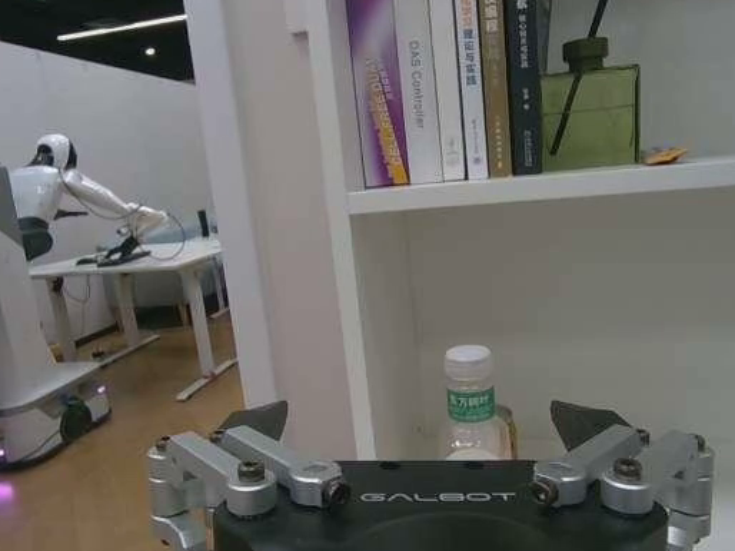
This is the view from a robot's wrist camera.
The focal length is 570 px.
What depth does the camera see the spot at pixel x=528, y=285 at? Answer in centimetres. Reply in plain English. The spot at pixel x=528, y=285 lies at roughly 68.1 centimetres from the camera.
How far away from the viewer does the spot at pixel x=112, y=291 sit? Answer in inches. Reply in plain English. The depth of the spot at pixel x=112, y=291 is 173.9 inches.
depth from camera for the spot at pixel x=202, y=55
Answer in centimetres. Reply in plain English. The range from the camera to the spot at pixel x=202, y=55 is 72.9 centimetres.
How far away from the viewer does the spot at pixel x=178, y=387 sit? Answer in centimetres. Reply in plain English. Measured from the camera, the spot at pixel x=178, y=387 is 316.8 centimetres away.
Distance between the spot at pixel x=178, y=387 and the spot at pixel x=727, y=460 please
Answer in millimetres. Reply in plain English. The segment joining the spot at pixel x=178, y=387 and the spot at pixel x=727, y=460 has a length of 2971 millimetres.
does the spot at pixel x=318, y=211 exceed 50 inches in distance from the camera no
